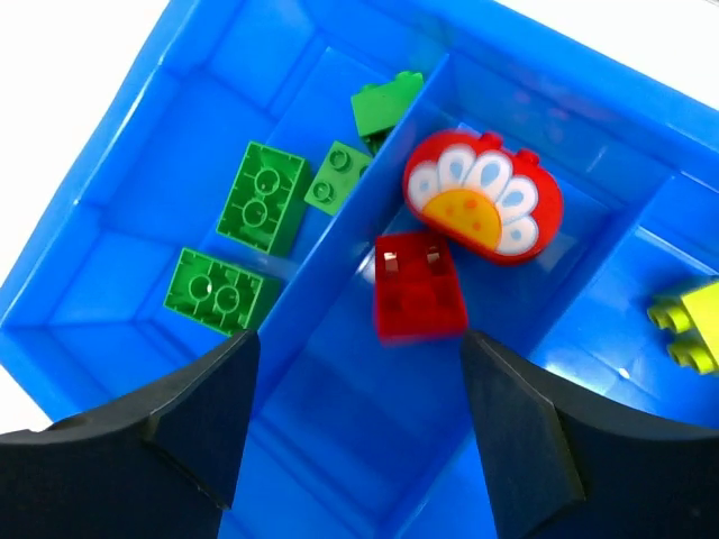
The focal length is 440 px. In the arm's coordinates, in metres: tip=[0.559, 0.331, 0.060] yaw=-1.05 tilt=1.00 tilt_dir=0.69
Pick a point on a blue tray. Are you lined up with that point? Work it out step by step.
Blue tray: pixel (361, 449)
Going straight down, the gripper lands at: (369, 338)
Gap right in the image ≈ -0.017 m
Gap up in the image ≈ -0.054 m
Image right, in the arm's axes = (cos(yaw), sin(yaw)) = (cos(-1.05), sin(-1.05)) = (0.498, -0.867)
Image up, in the arm's axes = (-sin(yaw), cos(yaw)) = (0.867, 0.498)
Move = gap right * image right + gap up * image up = -0.017 * (0.498, -0.867) + (-0.054) * (0.867, 0.498) = (-0.055, -0.012) m
New position = tip + move = (0.559, 0.331) + (-0.055, -0.012) = (0.504, 0.319) m
Length of the move = sqrt((-0.055)^2 + (-0.012)^2) = 0.056 m
Lined up (within 0.02 m)? 0.056 >= 0.02, so no
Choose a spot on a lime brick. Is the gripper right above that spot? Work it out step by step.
Lime brick: pixel (223, 297)
Going straight down, the gripper lands at: (369, 338)
Gap right in the image ≈ -0.077 m
Gap up in the image ≈ 0.018 m
Image right, in the arm's axes = (cos(yaw), sin(yaw)) = (cos(-1.05), sin(-1.05)) = (0.498, -0.867)
Image up, in the arm's axes = (-sin(yaw), cos(yaw)) = (0.867, 0.498)
Move = gap right * image right + gap up * image up = -0.077 * (0.498, -0.867) + 0.018 * (0.867, 0.498) = (-0.023, 0.076) m
New position = tip + move = (0.559, 0.331) + (-0.023, 0.076) = (0.536, 0.407) m
Length of the move = sqrt((-0.023)^2 + 0.076^2) = 0.079 m
Lined up (within 0.02 m)? 0.079 >= 0.02, so no
